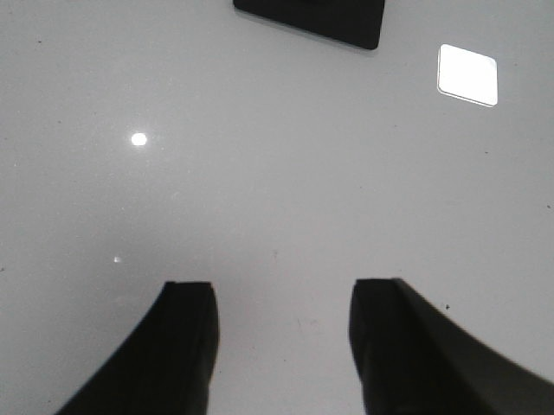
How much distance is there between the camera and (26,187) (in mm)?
337

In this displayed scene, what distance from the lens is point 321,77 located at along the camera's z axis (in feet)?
1.440

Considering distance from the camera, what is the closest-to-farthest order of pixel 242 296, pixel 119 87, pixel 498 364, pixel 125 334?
1. pixel 498 364
2. pixel 125 334
3. pixel 242 296
4. pixel 119 87

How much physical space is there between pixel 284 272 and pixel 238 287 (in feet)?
0.128

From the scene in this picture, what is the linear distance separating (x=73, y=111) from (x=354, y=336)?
345 millimetres

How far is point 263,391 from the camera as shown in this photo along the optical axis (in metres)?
0.305

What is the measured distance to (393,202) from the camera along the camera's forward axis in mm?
391

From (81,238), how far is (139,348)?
270mm

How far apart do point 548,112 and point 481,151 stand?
112mm

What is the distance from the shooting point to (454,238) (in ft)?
1.268

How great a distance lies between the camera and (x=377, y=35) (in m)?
0.477

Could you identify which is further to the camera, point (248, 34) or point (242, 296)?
point (248, 34)

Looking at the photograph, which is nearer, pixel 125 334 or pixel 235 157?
pixel 125 334

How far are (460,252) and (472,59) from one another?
0.242 metres

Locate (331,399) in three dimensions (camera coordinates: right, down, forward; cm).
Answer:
(4.2, 14.6, 31.0)

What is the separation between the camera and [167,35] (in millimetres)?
426

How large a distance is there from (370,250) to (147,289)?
0.184 metres

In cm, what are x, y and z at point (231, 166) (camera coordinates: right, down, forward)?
(-3.8, -2.8, 37.7)

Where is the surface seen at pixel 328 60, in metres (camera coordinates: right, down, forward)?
(0.057, -0.144, 0.450)

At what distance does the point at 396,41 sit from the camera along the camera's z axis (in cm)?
48.1

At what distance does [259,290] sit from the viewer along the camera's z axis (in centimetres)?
33.5

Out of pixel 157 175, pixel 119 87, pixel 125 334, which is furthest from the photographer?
pixel 119 87

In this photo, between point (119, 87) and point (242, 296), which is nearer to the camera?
point (242, 296)
